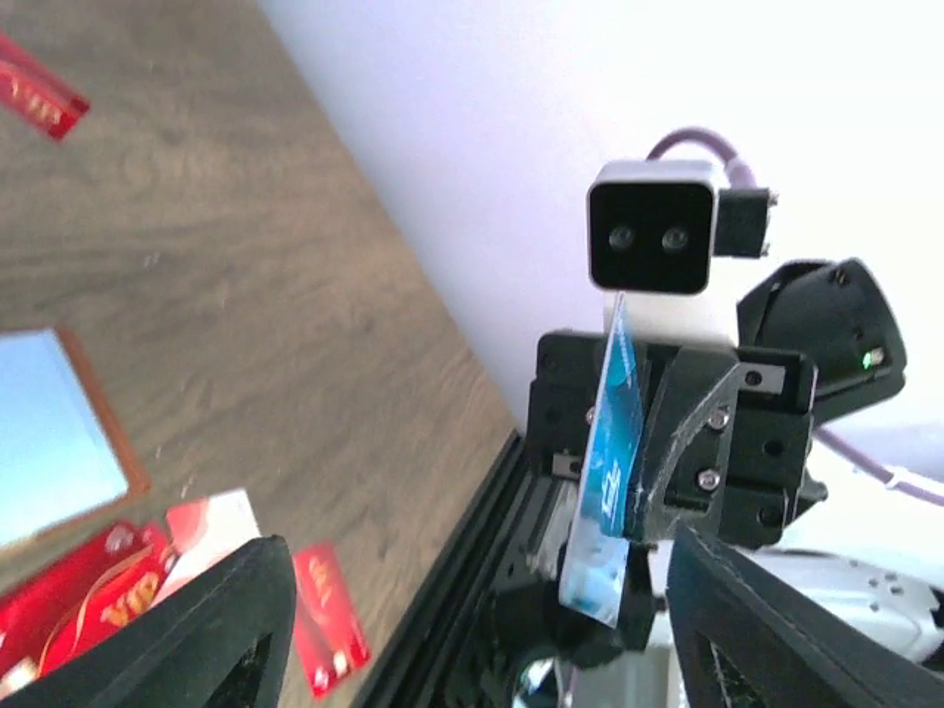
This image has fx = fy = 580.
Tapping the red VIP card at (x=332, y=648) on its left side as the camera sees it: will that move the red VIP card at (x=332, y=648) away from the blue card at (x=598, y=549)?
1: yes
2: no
2

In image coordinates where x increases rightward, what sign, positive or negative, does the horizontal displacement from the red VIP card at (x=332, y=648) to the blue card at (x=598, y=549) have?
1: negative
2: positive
2

